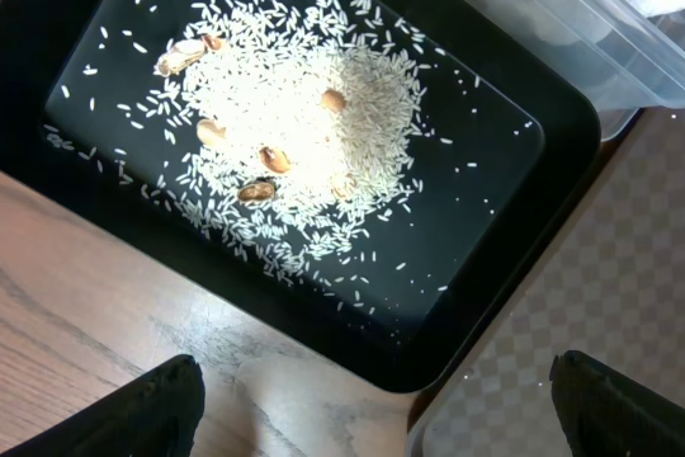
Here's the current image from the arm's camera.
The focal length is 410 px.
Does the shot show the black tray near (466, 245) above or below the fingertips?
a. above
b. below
a. above
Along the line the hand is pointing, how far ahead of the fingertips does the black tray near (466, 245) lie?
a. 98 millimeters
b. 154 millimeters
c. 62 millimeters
b. 154 millimeters
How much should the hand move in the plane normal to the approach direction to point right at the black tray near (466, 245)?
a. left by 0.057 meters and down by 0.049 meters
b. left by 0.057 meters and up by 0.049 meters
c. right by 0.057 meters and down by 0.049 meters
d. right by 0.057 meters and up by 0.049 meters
c. right by 0.057 meters and down by 0.049 meters
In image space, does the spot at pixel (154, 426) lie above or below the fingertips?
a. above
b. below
b. below
